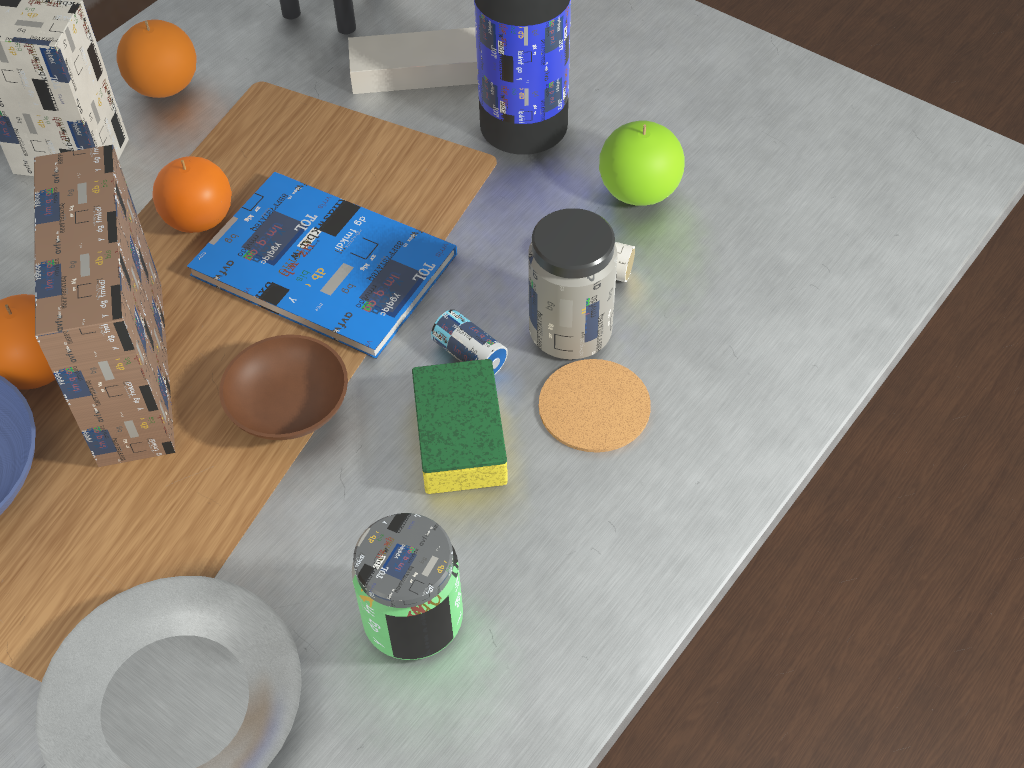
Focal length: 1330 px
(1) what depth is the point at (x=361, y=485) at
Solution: Roughly 1.079 m.
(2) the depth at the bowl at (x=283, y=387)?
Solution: Roughly 1.134 m.
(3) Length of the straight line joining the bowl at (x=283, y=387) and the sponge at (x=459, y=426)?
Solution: Roughly 0.169 m.
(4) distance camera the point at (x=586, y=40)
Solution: Roughly 1.408 m.
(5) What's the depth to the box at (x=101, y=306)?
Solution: Roughly 0.969 m.
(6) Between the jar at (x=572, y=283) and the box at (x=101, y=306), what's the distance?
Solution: Roughly 0.362 m.
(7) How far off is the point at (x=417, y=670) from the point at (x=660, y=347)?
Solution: Roughly 0.361 m.
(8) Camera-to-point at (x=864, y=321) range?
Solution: Roughly 1.173 m.
